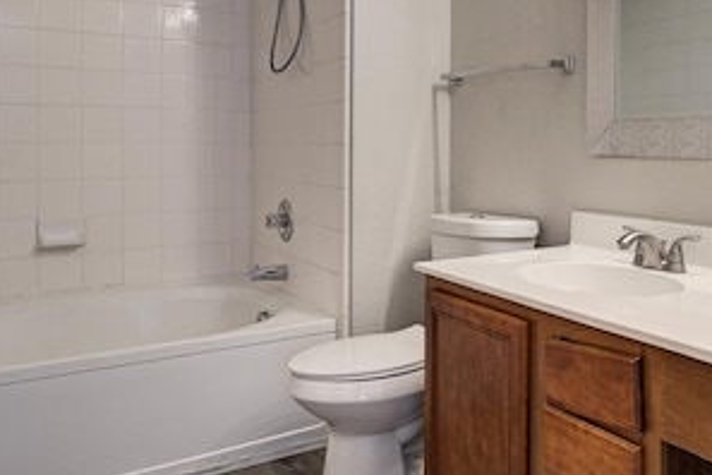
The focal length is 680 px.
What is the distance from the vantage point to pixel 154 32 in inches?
126

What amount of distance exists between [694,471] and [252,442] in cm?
168

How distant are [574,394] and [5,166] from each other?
2562mm

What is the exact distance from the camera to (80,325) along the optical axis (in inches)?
122

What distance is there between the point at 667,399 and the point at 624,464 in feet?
0.53

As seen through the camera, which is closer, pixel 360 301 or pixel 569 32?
pixel 569 32

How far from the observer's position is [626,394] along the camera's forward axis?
1.17 m

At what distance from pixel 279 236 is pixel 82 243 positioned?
805mm

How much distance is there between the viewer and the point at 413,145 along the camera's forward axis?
256 cm

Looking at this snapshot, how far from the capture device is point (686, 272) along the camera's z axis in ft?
5.01

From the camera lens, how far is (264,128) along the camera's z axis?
3.22m

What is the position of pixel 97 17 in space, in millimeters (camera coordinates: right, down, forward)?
(-1076, -952, 3087)

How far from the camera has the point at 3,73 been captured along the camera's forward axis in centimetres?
300

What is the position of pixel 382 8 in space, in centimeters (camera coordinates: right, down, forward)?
(10, -83, 243)

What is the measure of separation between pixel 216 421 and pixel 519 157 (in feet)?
4.34

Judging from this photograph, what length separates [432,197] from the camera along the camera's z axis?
263cm

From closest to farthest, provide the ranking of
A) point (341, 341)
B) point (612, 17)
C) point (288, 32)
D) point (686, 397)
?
1. point (686, 397)
2. point (612, 17)
3. point (341, 341)
4. point (288, 32)

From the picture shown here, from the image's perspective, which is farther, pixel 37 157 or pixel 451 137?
pixel 37 157

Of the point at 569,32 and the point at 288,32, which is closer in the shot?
the point at 569,32

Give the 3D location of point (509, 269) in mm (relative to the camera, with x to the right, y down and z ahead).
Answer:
(384, 78, 1676)

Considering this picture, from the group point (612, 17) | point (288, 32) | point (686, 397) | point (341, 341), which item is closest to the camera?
point (686, 397)

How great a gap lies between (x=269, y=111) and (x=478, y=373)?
1.90 metres

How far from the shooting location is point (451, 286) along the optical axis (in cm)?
169
